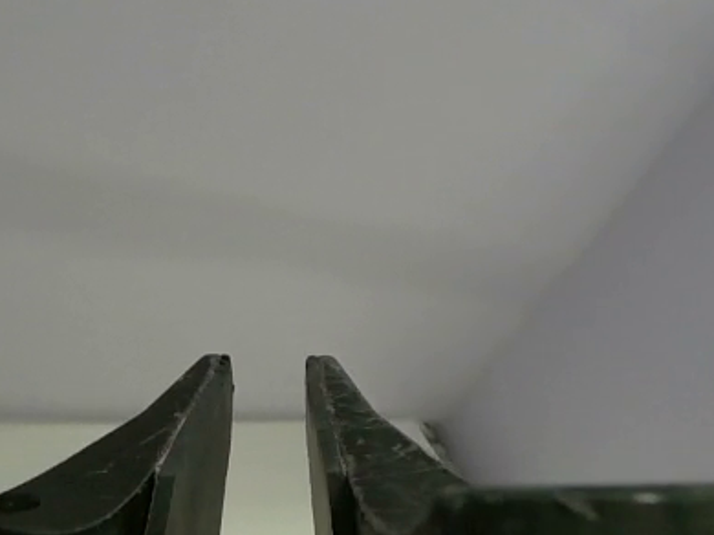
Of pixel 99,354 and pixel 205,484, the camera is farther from pixel 99,354.
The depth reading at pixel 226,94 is fifty-seven centimetres.
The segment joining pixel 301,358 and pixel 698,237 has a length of forty-seven centimetres.
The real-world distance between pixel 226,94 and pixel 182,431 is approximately fifty-one centimetres.
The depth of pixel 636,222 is eighty-nine centimetres.
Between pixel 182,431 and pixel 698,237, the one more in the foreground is pixel 182,431.
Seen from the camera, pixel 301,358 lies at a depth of eighty-three centimetres.
